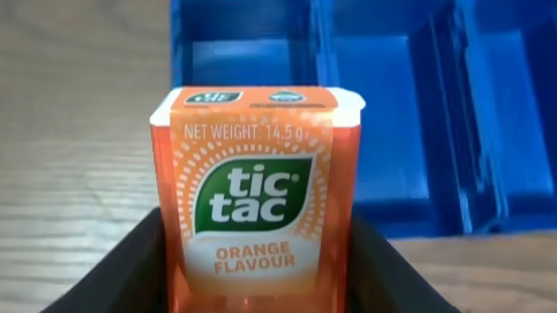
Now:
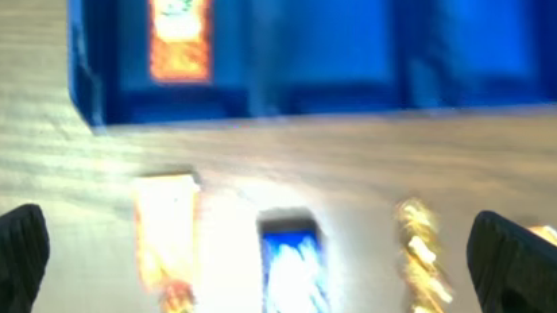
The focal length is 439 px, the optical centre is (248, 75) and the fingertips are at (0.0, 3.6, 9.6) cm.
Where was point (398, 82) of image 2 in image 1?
[438, 205]
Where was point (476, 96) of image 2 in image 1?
[516, 219]
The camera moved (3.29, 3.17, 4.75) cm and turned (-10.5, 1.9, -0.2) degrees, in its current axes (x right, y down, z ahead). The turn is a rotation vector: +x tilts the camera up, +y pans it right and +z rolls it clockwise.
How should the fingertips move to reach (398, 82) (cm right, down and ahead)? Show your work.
Match in image 1: (438, 205)
Lens distortion: small
Corrected for the turn = (438, 205) rotated by (10.5, -1.9, 0.2) degrees = (414, 121)
Shift in y = 121 - 82 = 39 px
Pixels from centre = 121 - 75 = 46 px
Depth = (focal length · move down - pixels from centre · move ahead) / shift = (439 · 3.17 - 46 · 4.75) / 39 = (1391.63 - 218.5) / 39 = 1173.13 / 39 = 30.1 cm
Right of the camera = (x - centre x) · depth / focal length = (398 - 248) · 30.1 / 439 = 10.3 cm
Down from the camera = (y - centre y) · depth / focal length = (82 - 75) · 30.1 / 439 = 0.5 cm
Offset = (right, down, depth) - fingertips = (10.3, 0.5, 30.1) - (0.0, 3.6, 9.6) = (10.3, -3.1, 20.5) cm
Is that point where the fingertips would close? no
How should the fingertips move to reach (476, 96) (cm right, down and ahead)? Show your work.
Match in image 1: (516, 219)
Lens distortion: small
Corrected for the turn = (516, 219) rotated by (10.5, -1.9, 0.2) degrees = (486, 133)
Shift in y = 133 - 96 = 37 px
Pixels from centre = 133 - 75 = 58 px
Depth = (focal length · move down - pixels from centre · move ahead) / shift = (439 · 3.17 - 58 · 4.75) / 37 = (1391.63 - 275.5) / 37 = 1116.13 / 37 = 30.2 cm
Right of the camera ≈ 15.9 cm
Down from the camera ≈ 1.4 cm
Offset = (right, down, depth) - fingertips = (15.9, 1.4, 30.2) - (0.0, 3.6, 9.6) = (15.9, -2.2, 20.6) cm
Is that point where the fingertips would close? no
